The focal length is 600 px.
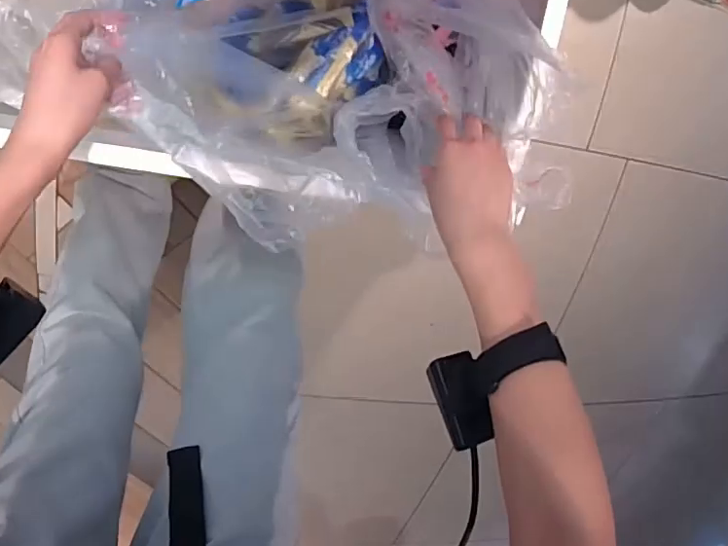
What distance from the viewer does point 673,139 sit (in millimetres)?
1088

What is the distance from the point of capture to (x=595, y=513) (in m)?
0.309

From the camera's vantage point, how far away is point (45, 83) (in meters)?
0.304

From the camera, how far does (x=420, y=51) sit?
520 mm

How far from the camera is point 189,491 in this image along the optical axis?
0.483 meters

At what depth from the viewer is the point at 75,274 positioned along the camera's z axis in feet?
1.943

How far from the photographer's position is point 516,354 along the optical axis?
15.37 inches

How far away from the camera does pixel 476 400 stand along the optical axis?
404 mm

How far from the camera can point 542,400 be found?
36.0cm
